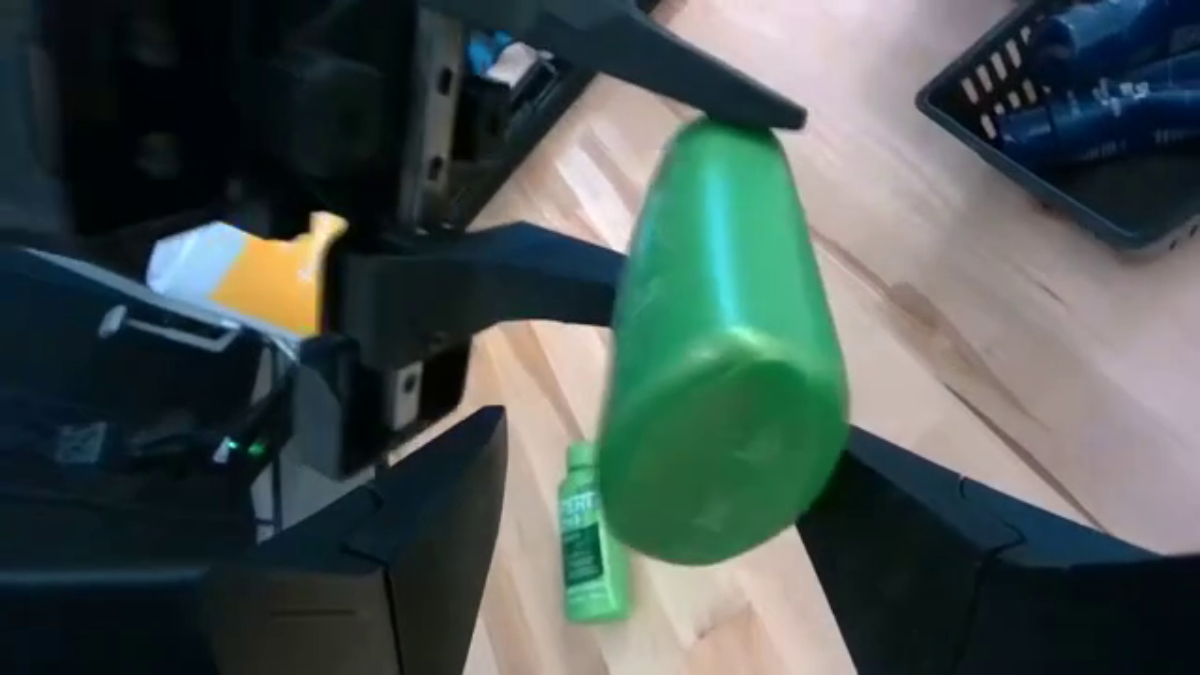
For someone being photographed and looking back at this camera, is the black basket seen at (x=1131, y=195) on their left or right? left
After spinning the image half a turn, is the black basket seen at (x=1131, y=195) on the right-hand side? no
